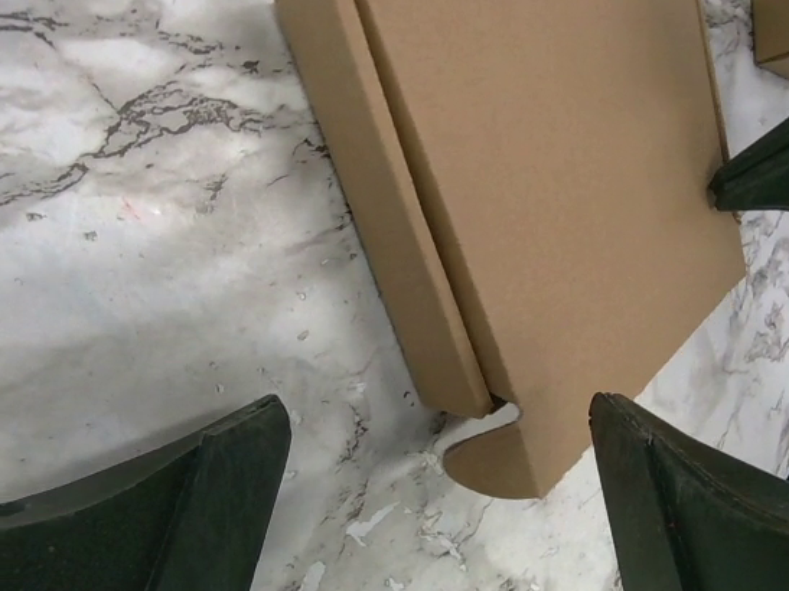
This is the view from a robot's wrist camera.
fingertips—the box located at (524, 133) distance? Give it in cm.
9.0
